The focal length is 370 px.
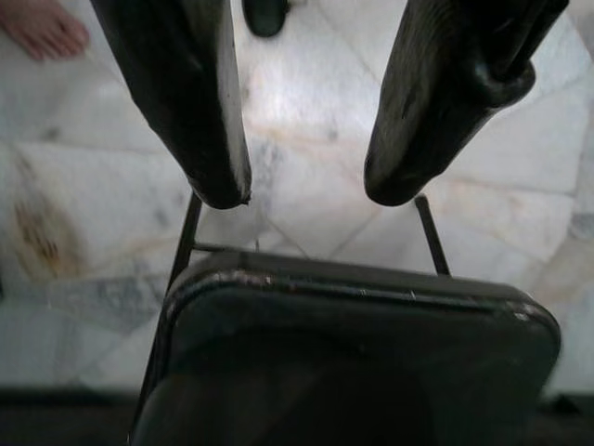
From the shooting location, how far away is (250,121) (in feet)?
2.00

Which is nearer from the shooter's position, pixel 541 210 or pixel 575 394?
pixel 541 210

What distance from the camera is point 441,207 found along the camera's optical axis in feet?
2.26

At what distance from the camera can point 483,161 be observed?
67.4cm

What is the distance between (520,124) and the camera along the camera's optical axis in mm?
663

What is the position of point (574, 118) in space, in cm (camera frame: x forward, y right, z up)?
(67.2, 50.4, 19.5)

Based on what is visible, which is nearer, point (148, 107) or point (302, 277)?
point (148, 107)

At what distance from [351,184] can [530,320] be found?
0.39 meters

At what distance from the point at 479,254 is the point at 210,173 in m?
0.76

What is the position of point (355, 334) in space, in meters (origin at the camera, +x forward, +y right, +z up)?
(0.290, 0.045, -0.085)

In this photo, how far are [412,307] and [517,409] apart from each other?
0.518ft

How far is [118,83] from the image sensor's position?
1.884 ft

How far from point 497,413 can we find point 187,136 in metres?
0.39

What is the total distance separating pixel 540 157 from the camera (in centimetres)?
68.7

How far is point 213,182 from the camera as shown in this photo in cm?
8.3

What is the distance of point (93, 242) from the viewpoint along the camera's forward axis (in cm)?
64.3

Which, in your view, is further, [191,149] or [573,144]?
[573,144]
